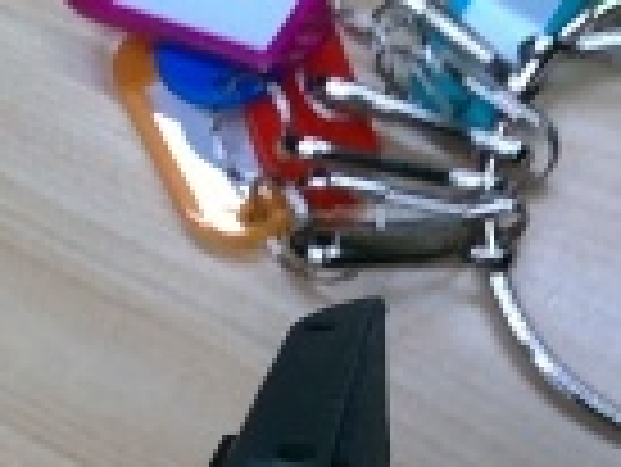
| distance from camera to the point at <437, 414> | 152 millimetres. |
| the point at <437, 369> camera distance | 155 millimetres. |
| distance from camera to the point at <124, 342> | 162 millimetres. |
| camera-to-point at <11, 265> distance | 169 millimetres. |
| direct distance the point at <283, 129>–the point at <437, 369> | 45 millimetres. |
